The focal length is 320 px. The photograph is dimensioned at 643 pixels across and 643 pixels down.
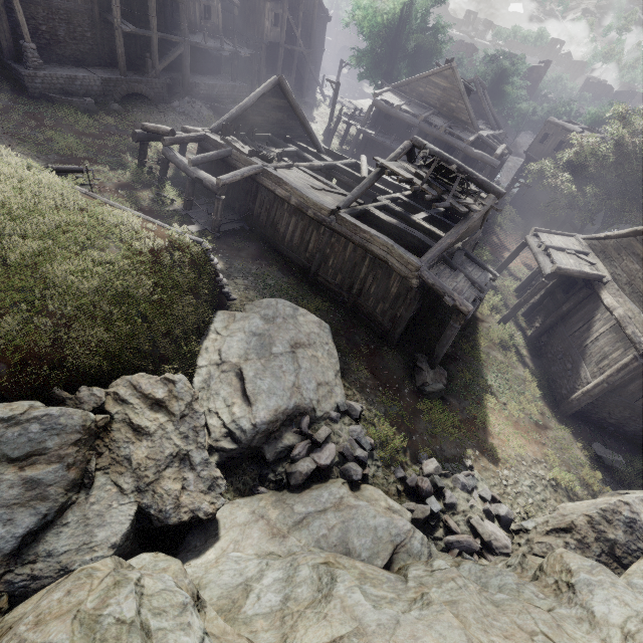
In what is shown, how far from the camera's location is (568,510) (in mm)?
9086

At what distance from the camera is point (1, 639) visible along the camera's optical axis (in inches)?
150

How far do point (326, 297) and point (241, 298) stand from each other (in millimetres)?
3977

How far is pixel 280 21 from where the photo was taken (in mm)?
29484

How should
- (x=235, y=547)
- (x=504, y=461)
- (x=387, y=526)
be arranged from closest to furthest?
(x=235, y=547) → (x=387, y=526) → (x=504, y=461)

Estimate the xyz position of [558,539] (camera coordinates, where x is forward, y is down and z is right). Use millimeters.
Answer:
(8602, 5819, 6330)

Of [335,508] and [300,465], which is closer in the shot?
[335,508]

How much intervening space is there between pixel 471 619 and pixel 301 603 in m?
2.85

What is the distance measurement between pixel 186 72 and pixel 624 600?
33929 mm

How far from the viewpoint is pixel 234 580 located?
614cm

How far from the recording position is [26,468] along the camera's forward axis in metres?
5.67

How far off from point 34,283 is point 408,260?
11.4m

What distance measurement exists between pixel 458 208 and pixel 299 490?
11.4m

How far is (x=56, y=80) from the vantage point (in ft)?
61.5

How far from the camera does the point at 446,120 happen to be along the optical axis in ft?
87.5

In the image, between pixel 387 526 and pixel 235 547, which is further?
pixel 387 526

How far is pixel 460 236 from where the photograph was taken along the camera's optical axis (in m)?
14.7

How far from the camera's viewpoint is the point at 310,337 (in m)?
11.7

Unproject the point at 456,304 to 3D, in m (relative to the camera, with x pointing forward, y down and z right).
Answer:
(12.08, -0.62, 5.08)

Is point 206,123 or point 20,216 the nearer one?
point 20,216

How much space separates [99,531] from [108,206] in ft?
28.9

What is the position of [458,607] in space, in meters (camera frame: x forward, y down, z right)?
(5.51, 4.90, 2.35)

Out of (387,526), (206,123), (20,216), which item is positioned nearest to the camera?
(387,526)
